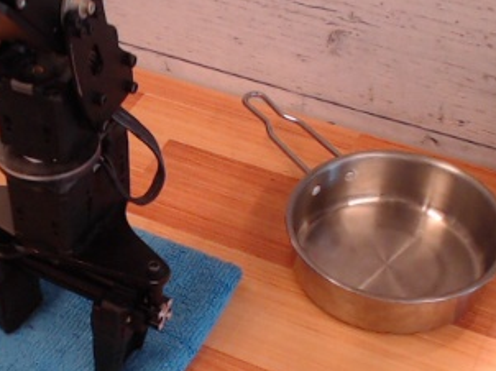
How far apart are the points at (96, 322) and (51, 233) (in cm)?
4.2
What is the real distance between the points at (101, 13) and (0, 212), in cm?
11.3
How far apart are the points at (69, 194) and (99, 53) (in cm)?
5.6
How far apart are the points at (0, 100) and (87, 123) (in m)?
0.032
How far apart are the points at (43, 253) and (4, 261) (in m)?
0.040
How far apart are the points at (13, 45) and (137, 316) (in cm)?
11.7
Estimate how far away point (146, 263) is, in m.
0.390
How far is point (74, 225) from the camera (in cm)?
38.3
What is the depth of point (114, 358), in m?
0.414
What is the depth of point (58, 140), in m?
0.352
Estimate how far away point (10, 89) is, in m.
0.345
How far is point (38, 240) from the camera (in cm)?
39.4
